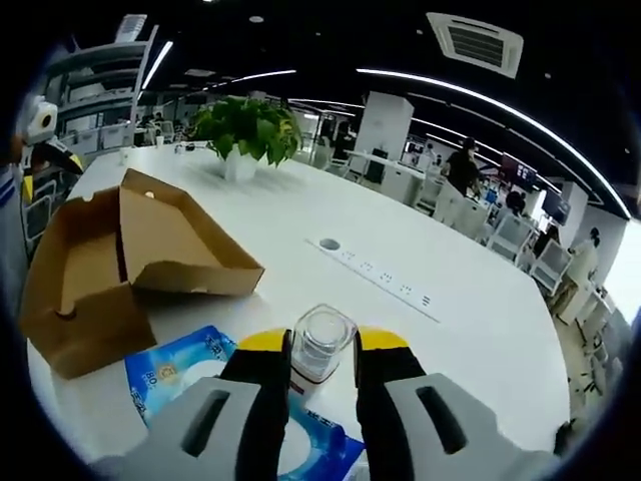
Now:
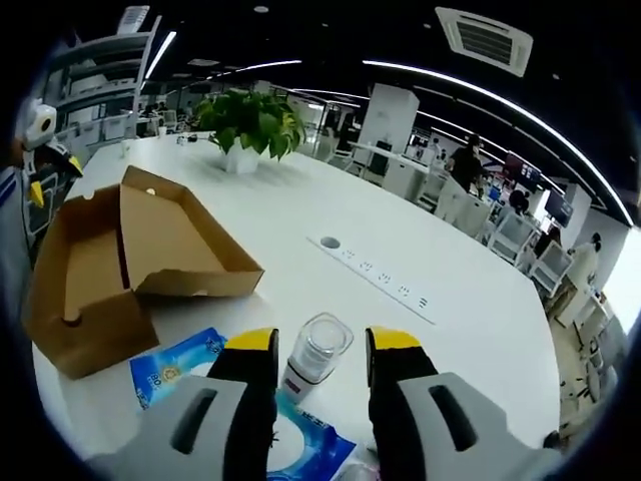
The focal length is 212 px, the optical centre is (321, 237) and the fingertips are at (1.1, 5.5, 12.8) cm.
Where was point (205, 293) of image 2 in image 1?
[205, 289]
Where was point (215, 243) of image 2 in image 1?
[215, 245]
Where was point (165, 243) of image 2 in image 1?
[165, 242]
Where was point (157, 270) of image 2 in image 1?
[156, 260]
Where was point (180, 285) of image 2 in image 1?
[179, 279]
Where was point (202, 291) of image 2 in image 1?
[202, 287]
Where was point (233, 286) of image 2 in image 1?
[233, 284]
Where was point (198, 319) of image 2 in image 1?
[197, 317]
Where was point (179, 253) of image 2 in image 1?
[178, 251]
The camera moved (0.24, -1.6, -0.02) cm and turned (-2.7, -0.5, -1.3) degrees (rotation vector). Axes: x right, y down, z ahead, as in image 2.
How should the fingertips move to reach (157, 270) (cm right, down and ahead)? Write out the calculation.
Match in image 1: (156, 260)
Lens distortion: too large to triangulate
Depth ≈ 16.7 cm
Right of the camera ≈ -16.8 cm
Down from the camera ≈ 3.4 cm
From the fingertips = (right, down, depth) - fingertips = (-16.8, 3.4, 16.7) - (1.1, 5.5, 12.8) = (-17.9, -2.1, 3.9) cm
Between the fingers? no
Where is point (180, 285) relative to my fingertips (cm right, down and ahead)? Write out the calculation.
Match in image 1: (179, 279)
Lens distortion: too large to triangulate
Depth ≈ 15.1 cm
Right of the camera ≈ -12.2 cm
Down from the camera ≈ 4.2 cm
From the fingertips = (right, down, depth) - fingertips = (-12.2, 4.2, 15.1) - (1.1, 5.5, 12.8) = (-13.3, -1.3, 2.3) cm
Between the fingers? no
